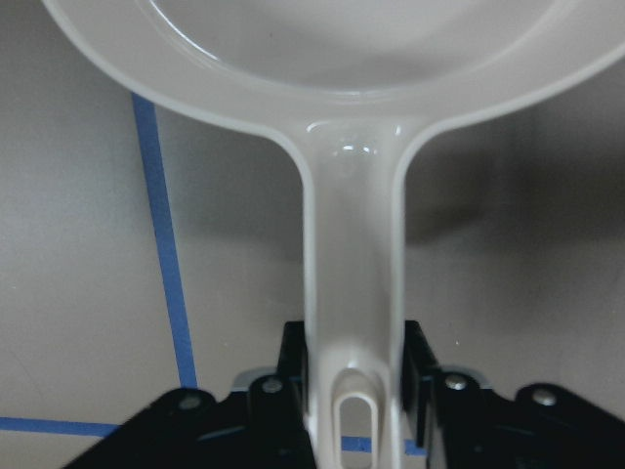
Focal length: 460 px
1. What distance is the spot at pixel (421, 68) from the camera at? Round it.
That's 18 cm.
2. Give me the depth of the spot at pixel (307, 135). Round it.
Somewhere near 16 cm.
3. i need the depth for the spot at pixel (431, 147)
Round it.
19 cm.
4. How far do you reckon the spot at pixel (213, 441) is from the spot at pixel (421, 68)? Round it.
15 cm or so.
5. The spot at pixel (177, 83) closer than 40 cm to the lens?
Yep.
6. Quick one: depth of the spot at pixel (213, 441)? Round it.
Its depth is about 10 cm.
